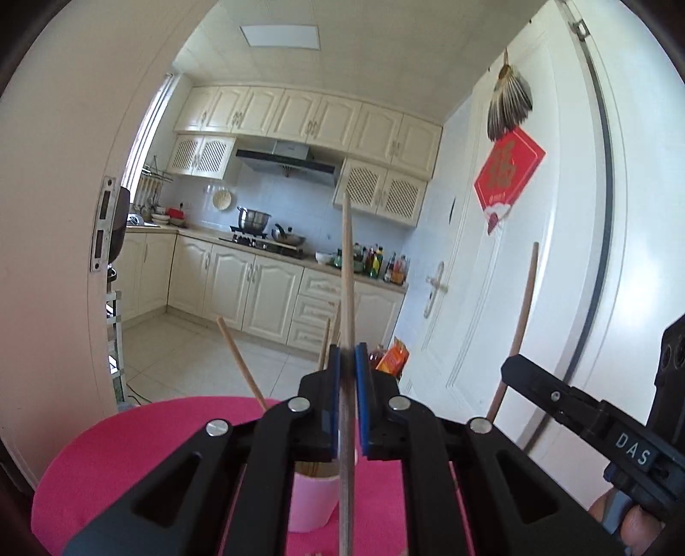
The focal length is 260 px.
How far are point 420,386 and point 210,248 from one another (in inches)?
75.69

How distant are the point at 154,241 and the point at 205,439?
223.7 cm

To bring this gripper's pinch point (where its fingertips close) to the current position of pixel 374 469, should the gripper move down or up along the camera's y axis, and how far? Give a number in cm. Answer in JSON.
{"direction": "down", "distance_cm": 22.4}

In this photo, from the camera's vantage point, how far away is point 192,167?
7.031ft

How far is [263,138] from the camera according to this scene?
2.054 meters

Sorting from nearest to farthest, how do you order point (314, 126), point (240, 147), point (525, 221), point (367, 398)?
point (367, 398), point (525, 221), point (314, 126), point (240, 147)

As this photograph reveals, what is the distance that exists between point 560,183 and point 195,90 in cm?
317.0

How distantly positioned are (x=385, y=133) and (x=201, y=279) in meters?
2.049

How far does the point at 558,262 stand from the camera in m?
0.397

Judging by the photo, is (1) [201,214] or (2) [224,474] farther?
(1) [201,214]

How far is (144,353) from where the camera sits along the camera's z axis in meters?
1.359

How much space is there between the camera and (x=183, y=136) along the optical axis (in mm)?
2065

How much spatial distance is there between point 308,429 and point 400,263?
7.113 ft

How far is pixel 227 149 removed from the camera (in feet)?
6.936

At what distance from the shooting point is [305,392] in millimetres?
92

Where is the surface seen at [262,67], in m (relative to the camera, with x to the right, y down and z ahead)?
(-0.727, -1.915, 1.624)

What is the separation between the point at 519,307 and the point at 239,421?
0.605 m

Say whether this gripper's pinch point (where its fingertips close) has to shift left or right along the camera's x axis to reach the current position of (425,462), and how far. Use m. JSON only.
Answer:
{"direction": "right", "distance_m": 0.021}

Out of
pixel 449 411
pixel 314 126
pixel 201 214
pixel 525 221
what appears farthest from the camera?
pixel 201 214

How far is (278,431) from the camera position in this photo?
68mm

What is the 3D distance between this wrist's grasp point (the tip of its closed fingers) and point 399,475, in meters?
0.299

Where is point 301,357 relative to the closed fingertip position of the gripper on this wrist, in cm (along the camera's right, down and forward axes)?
(-36.7, 56.6, 201.8)

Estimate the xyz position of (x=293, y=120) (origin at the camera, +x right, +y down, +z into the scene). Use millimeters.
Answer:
(-459, -1481, 1991)

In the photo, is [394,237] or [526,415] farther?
[394,237]

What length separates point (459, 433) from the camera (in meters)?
0.072

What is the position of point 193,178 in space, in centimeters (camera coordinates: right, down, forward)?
(-165.6, -118.0, 236.3)

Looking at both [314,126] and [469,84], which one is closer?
[469,84]
